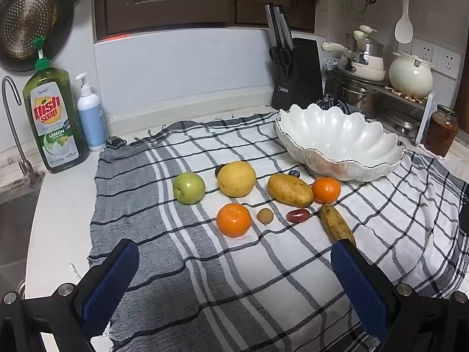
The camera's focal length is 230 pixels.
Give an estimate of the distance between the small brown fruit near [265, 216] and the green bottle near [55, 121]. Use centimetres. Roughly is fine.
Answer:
44 centimetres
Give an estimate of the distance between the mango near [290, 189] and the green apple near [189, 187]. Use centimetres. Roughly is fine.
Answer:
15 centimetres
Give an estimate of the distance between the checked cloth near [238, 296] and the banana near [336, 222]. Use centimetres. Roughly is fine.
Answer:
16 centimetres
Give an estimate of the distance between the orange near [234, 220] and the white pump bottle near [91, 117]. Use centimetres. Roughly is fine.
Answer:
40 centimetres
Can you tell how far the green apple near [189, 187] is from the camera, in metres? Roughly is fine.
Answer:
0.34 metres
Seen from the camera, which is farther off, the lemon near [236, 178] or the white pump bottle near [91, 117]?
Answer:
the white pump bottle
